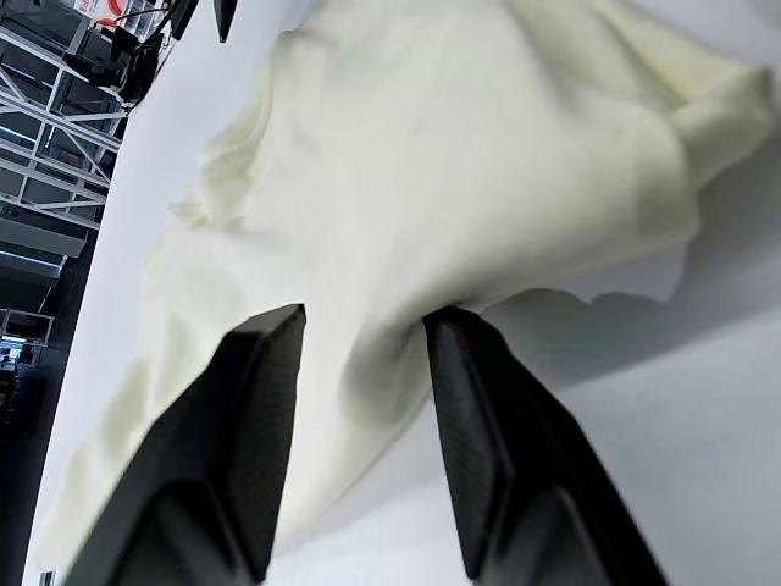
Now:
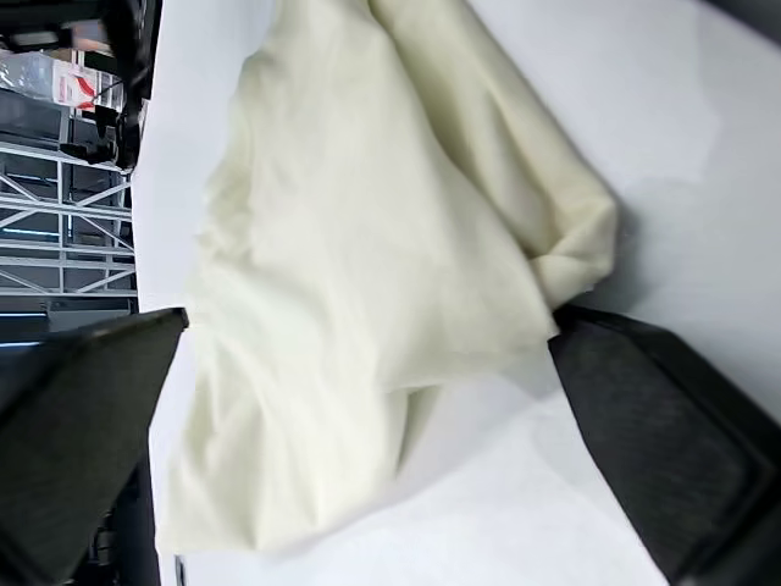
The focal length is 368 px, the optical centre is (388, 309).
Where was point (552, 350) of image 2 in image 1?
on the gripper
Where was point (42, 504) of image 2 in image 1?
on the gripper
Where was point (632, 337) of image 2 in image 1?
on the gripper
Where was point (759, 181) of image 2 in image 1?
out of view
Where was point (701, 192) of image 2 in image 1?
out of view
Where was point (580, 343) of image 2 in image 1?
on the gripper
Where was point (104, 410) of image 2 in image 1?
on the gripper
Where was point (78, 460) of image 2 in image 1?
on the gripper
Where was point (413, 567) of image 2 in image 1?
out of view
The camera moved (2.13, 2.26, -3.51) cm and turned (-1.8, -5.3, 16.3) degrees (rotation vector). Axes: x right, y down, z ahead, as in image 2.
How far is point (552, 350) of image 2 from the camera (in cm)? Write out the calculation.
In image 1: it moves with the camera, so can't triangulate
Depth ≈ 7.6 cm
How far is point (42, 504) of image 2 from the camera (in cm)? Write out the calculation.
In image 1: it moves with the camera, so can't triangulate
Depth ≈ 5.5 cm
